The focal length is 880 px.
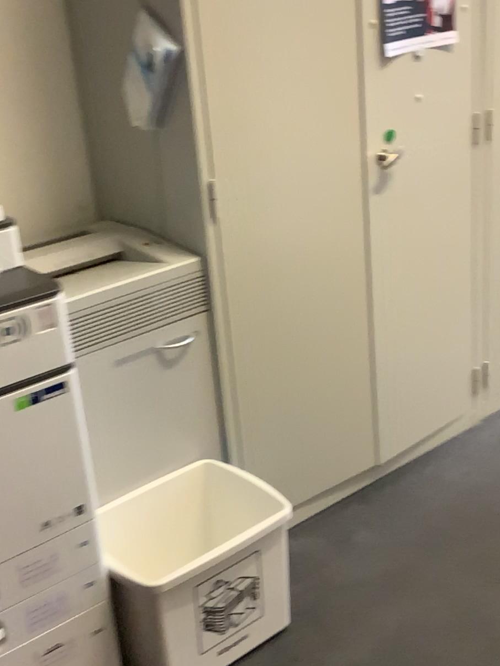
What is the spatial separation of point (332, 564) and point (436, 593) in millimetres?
271

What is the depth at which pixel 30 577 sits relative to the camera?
1691 millimetres

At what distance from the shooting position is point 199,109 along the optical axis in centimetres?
193

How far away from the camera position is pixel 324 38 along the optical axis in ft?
6.81

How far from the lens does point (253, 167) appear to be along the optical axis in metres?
2.05

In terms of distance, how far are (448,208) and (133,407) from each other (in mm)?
1127

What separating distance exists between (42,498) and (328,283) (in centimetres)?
98

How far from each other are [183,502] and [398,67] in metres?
1.23

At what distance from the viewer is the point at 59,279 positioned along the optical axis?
1.89m

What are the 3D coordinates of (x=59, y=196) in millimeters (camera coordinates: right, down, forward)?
(-502, -360, 2282)

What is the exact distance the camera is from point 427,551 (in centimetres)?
229

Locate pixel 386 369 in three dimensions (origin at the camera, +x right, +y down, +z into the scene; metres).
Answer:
(0.39, 0.10, 2.53)

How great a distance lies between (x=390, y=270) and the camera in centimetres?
244

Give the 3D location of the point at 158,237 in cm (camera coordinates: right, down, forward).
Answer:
(-23, -24, 217)

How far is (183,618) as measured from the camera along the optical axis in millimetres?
1842

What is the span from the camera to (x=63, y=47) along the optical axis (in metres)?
2.17

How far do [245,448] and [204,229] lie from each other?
0.60 m
